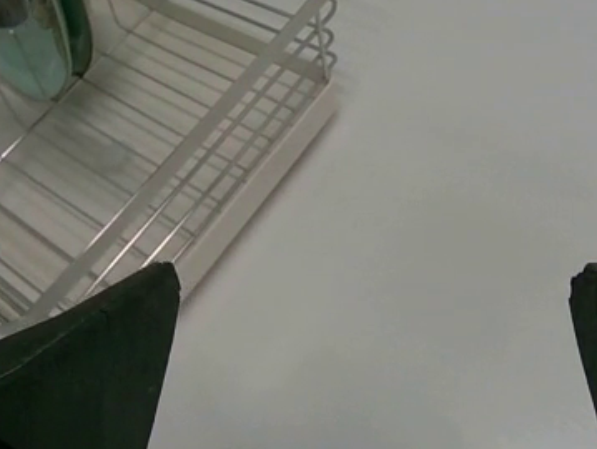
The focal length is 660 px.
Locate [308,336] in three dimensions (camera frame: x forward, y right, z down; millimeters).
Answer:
(458, 8, 77)

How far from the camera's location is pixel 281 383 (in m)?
0.45

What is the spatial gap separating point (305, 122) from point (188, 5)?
0.22m

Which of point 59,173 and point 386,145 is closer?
point 386,145

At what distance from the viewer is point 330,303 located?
0.47 m

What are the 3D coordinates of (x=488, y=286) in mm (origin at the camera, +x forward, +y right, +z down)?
(437, 129, 43)

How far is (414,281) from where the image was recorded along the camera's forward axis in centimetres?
45.4

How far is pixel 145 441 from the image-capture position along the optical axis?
137 mm

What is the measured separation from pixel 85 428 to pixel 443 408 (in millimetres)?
334

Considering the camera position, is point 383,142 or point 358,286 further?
point 383,142

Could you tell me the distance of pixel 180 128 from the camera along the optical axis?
564 millimetres

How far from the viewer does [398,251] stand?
468 millimetres

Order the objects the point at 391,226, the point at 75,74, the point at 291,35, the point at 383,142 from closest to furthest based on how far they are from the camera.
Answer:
the point at 291,35 < the point at 391,226 < the point at 383,142 < the point at 75,74

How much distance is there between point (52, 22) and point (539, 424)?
44.8 centimetres

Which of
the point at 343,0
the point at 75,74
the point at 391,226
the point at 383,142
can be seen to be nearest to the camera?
the point at 391,226

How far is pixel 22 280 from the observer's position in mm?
526

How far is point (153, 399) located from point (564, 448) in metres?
0.32

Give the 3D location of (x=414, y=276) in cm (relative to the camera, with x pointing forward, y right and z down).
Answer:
(45.6, 8.2, 3.7)

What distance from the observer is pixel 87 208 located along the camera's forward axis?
548 millimetres

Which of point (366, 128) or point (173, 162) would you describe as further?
point (366, 128)

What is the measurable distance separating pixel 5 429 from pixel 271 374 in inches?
14.66

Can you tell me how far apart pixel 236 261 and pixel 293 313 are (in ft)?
0.21

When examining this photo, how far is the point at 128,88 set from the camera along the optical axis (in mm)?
603
